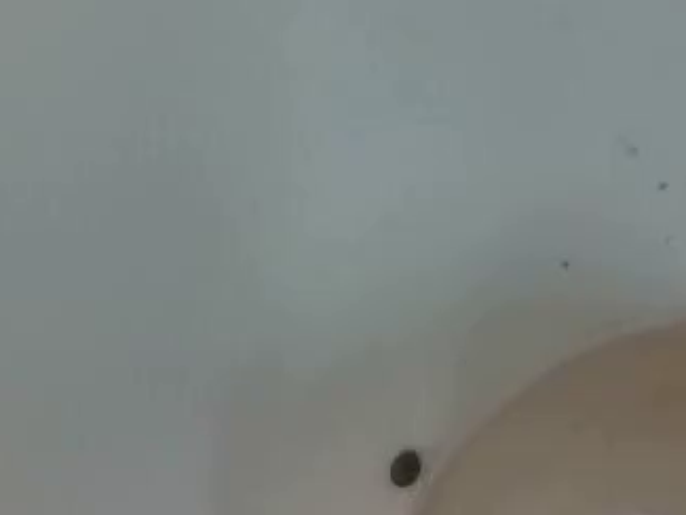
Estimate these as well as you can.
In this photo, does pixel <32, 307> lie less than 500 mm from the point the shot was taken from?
yes
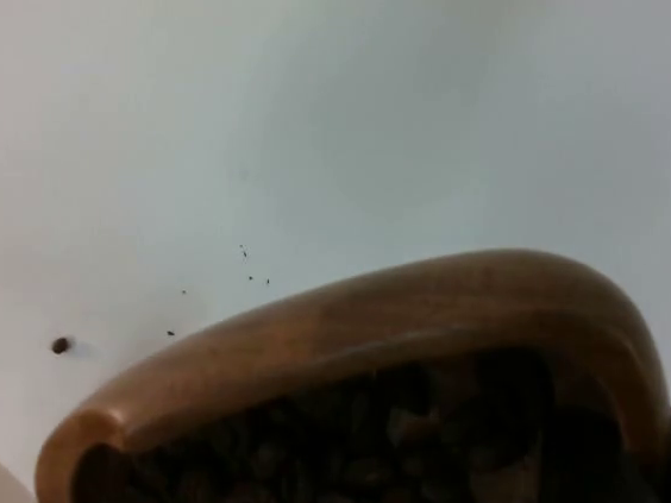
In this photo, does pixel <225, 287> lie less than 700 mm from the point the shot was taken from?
yes
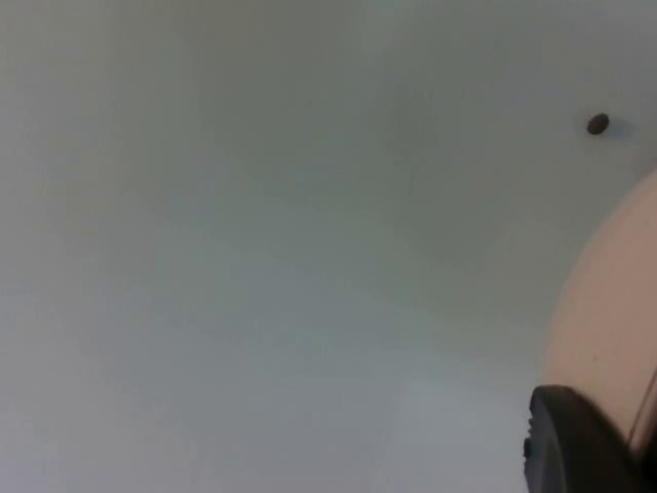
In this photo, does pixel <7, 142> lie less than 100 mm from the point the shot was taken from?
no
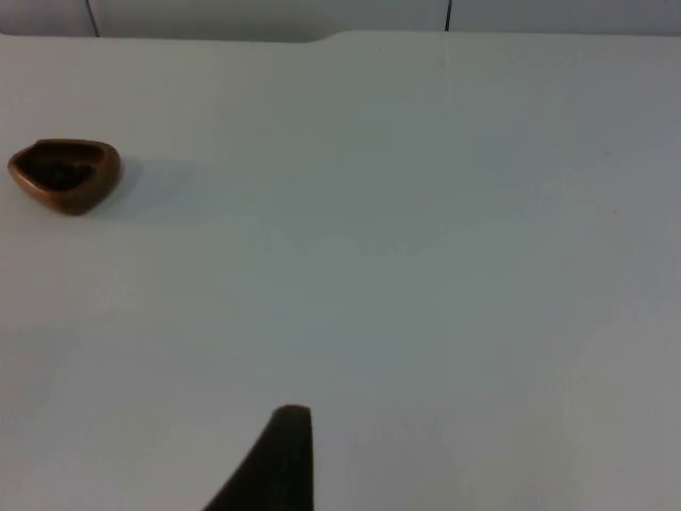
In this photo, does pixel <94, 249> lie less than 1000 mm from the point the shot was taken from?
yes
